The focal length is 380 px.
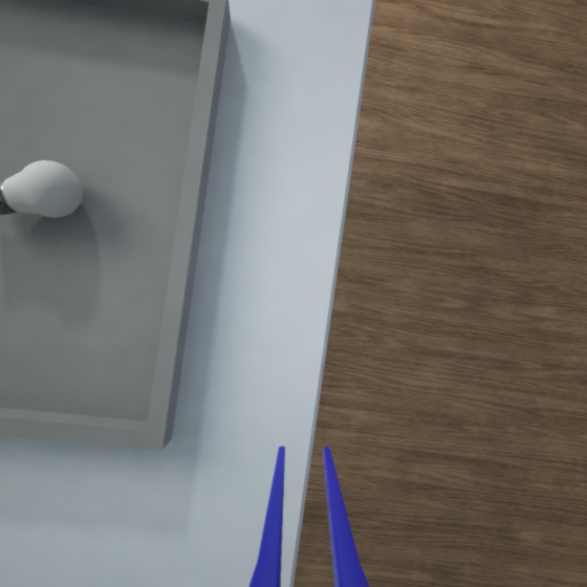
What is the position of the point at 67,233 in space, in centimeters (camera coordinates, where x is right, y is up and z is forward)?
(-10.3, 2.7, 17.2)

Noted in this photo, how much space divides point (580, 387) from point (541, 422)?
0.120 metres

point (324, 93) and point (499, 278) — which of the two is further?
point (499, 278)

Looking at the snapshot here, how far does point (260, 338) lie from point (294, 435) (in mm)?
48

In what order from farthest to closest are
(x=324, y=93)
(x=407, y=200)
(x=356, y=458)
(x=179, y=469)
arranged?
1. (x=407, y=200)
2. (x=356, y=458)
3. (x=324, y=93)
4. (x=179, y=469)

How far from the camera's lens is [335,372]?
31.01 inches

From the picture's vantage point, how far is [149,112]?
0.179 meters

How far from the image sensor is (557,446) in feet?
2.664

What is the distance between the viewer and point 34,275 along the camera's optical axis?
16.9cm

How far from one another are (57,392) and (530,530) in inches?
38.67

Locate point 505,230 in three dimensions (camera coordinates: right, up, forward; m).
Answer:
(0.476, 0.142, 0.844)

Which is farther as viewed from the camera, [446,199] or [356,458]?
[446,199]

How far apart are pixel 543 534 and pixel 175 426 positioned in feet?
3.154

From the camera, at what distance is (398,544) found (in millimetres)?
768

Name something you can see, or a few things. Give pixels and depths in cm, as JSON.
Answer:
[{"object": "bulb", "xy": [41, 191], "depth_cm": 15.1}]

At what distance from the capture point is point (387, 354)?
79.9 centimetres

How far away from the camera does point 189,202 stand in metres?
0.164

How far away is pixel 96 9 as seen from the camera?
0.182m
